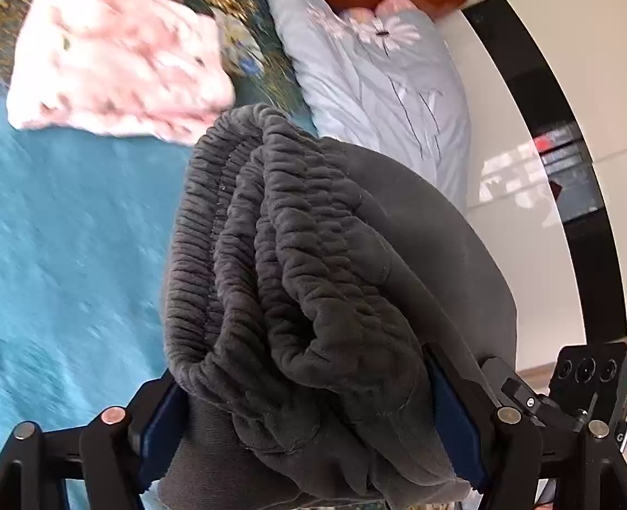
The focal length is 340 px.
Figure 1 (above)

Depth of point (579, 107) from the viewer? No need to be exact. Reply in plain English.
127 cm or so.
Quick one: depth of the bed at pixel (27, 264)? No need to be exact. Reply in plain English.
I'd say 23 cm.
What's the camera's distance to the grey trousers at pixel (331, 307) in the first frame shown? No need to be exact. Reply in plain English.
Roughly 8 cm.
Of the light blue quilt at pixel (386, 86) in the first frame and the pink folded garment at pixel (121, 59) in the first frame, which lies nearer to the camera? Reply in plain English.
The pink folded garment is nearer the lens.
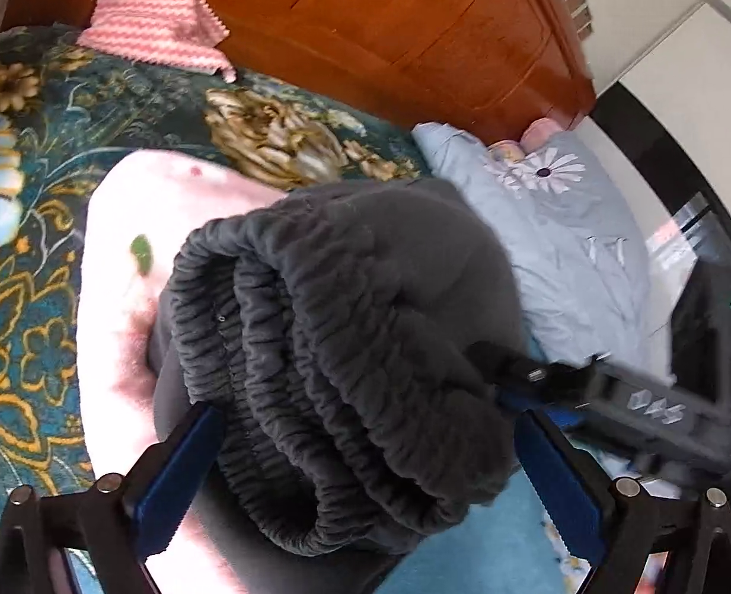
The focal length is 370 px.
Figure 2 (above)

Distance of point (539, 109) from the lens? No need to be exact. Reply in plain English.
Approximately 106 cm.
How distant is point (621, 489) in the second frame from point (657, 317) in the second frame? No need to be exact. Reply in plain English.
156 cm or so.
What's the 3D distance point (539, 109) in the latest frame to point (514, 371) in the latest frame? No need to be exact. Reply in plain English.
My estimate is 128 cm.
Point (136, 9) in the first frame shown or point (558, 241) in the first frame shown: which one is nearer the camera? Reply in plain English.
Point (136, 9) in the first frame shown, I think.
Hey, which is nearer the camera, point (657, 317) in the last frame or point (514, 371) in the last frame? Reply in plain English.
Looks like point (514, 371) in the last frame.
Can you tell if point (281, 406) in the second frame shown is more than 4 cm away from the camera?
Yes.
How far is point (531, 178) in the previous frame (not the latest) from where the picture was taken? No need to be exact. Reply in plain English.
131 cm, roughly.
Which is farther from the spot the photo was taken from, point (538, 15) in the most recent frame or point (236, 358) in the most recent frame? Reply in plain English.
Probably point (538, 15) in the most recent frame.
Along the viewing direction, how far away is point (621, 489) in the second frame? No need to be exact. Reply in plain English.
6 cm from the camera.
